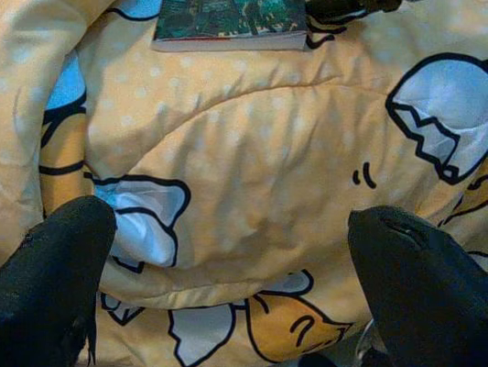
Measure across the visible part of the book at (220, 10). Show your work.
True size ≈ 12.8 cm
Edges: (160, 10), (304, 10)
Size in the image = 304 − 160 = 144 px
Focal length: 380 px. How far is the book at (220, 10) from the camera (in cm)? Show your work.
Depth = focal length × true size / size in the image = 380 × 12.8 / 144 = 33.8 cm
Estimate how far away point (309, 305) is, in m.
0.494
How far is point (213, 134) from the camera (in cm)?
30.2
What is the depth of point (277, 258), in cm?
39.7
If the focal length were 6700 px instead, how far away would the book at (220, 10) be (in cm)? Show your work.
Depth = focal length × true size / size in the image = 6700 × 12.8 / 144 = 595.6 cm
